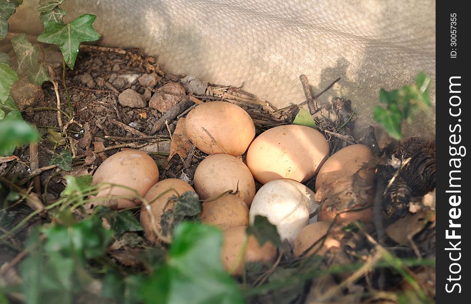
The distance between the lens and the white egg at (284, 206) is 16in.
Measured in 3D, the distance from the twig at (81, 156) to the surface at (326, 67) is 8in.
Looking through the camera, the egg shell at (287, 154) is about 17in away.
The estimated depth of the ivy leaf at (70, 36) from the camera is 18in.
Looking through the camera, the green leaf at (78, 239) is about 13in away.
The camera's distance to the twig at (81, 156) comes out to 18in.
The camera is separated from the thin stick at (58, 102) by 20in.
From the viewpoint of this photo, the surface at (196, 35) is 21in away.
